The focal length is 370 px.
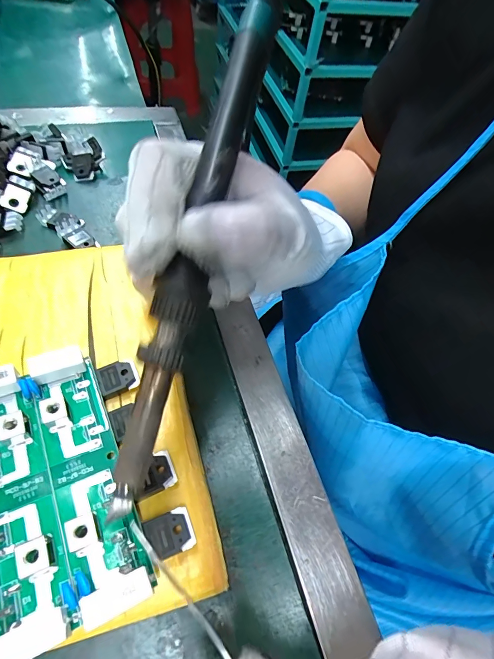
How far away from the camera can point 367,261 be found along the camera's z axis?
21.4 cm

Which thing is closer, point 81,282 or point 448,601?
point 81,282

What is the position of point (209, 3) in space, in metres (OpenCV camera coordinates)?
(-0.223, -1.866, 2.162)

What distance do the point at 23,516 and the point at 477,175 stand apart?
0.765 ft

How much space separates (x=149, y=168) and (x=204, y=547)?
0.151m

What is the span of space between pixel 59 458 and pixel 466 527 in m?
0.181

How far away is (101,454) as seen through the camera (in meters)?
0.151

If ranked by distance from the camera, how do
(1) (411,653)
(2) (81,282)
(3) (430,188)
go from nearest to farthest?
1. (1) (411,653)
2. (3) (430,188)
3. (2) (81,282)

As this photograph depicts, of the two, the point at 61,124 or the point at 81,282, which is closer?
the point at 81,282

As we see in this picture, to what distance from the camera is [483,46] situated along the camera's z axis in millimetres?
174

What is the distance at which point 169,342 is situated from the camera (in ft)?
0.436

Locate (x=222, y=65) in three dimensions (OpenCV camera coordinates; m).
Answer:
(-0.085, -0.893, 1.275)

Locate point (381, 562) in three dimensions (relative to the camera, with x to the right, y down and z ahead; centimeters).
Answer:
(10.8, 18.9, 29.1)

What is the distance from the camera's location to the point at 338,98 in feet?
3.507

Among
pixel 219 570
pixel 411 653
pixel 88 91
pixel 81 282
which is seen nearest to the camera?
pixel 411 653

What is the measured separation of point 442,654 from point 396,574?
229 millimetres

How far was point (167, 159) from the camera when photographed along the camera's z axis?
14.2 cm

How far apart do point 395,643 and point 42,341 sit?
188 millimetres

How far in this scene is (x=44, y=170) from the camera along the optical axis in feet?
0.890

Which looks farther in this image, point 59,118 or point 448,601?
point 59,118

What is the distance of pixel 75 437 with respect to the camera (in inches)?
6.04

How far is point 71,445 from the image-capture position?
15.1 cm

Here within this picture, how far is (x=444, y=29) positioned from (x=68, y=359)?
25.3 centimetres
